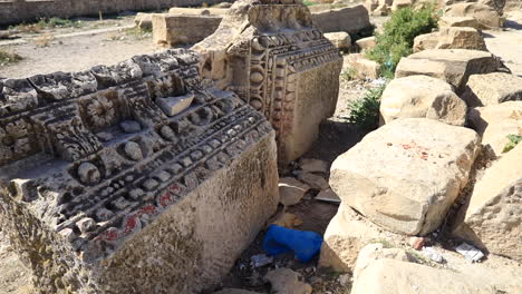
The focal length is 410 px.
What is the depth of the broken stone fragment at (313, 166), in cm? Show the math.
Edges: (299, 165), (328, 166)
Physical span: about 29.4 cm
Span in the image = sqrt((328 - 299)^2 + (166 - 165)^2) = 29 px
Depth = focal length * physical span / span in the image = 410 * 29.4 / 29 = 415.7 cm
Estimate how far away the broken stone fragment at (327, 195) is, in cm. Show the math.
Edges: (315, 197), (340, 200)
Physical span: about 22.6 cm
Span in the image = sqrt((340 - 315)^2 + (200 - 197)^2) = 25 px
Depth = focal length * physical span / span in the image = 410 * 22.6 / 25 = 370.6 cm
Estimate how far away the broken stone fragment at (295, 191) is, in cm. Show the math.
Edges: (278, 188), (309, 188)
Physical span: about 26.8 cm
Span in the image = 309 - 278 = 31 px
Depth = focal length * physical span / span in the image = 410 * 26.8 / 31 = 354.5 cm
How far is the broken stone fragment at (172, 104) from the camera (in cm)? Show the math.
Edges: (155, 102), (194, 96)
Physical span: about 22.8 cm
Span in the image = sqrt((194 - 155)^2 + (102 - 96)^2) = 39 px
Depth = focal length * physical span / span in the image = 410 * 22.8 / 39 = 239.7 cm
